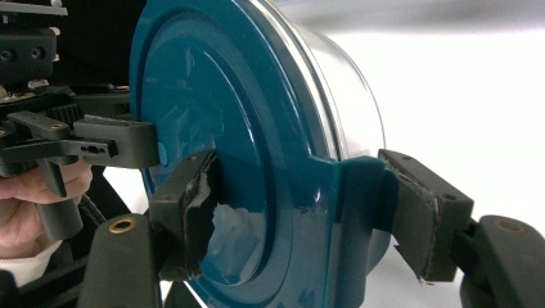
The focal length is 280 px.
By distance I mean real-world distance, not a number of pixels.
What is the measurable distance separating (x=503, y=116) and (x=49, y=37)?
0.908 feet

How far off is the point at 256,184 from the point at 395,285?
12.0cm

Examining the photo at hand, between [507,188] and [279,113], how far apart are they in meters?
0.133

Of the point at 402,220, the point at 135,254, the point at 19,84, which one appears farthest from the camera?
the point at 19,84

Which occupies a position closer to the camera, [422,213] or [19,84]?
[422,213]

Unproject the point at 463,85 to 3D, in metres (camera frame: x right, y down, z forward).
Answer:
(0.112, -0.040, 0.163)

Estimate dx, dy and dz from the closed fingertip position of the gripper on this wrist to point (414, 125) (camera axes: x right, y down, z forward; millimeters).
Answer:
(80, -24, 62)

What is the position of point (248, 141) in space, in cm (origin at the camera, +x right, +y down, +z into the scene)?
(-0.7, -0.3, 8.1)

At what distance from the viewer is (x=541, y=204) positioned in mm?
126

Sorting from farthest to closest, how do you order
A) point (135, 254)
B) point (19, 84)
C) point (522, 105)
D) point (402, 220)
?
point (19, 84)
point (522, 105)
point (402, 220)
point (135, 254)

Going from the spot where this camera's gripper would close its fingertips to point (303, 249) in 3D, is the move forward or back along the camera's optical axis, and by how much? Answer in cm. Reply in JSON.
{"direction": "back", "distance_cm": 3.8}

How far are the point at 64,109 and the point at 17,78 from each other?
0.034 m

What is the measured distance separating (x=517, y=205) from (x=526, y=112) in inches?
1.91

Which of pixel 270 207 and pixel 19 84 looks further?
pixel 19 84

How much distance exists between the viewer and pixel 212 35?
0.289 feet

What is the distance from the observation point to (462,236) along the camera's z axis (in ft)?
0.210

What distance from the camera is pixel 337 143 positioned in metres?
0.073

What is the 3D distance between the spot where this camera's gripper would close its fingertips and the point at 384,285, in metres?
0.097

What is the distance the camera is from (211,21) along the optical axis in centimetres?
8.7

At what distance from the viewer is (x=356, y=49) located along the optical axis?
0.727ft

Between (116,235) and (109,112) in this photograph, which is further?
(109,112)

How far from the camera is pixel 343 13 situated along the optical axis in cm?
24.2

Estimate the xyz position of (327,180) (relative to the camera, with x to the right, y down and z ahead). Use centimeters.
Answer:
(1.3, 0.6, 6.4)

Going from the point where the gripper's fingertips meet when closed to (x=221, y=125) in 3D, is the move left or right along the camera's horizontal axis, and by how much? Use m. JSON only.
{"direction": "left", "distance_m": 0.025}

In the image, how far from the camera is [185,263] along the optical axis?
0.066 metres

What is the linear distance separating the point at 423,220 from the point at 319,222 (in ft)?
0.084

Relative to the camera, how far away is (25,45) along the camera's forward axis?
17.6cm
